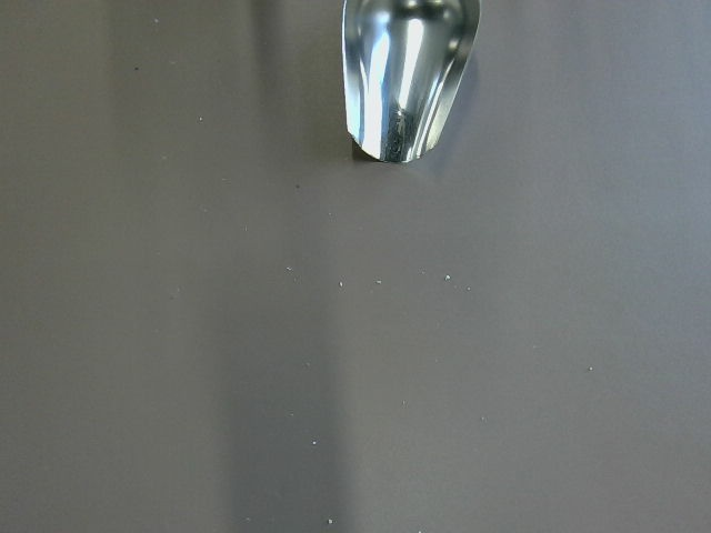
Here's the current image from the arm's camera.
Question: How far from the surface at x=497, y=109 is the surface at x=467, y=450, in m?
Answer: about 0.256m

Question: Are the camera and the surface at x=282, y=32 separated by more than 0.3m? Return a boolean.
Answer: true

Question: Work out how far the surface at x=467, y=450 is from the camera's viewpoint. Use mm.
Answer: about 375mm

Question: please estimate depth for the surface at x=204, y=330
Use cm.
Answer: about 39.9cm

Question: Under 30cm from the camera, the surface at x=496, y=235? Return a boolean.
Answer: false

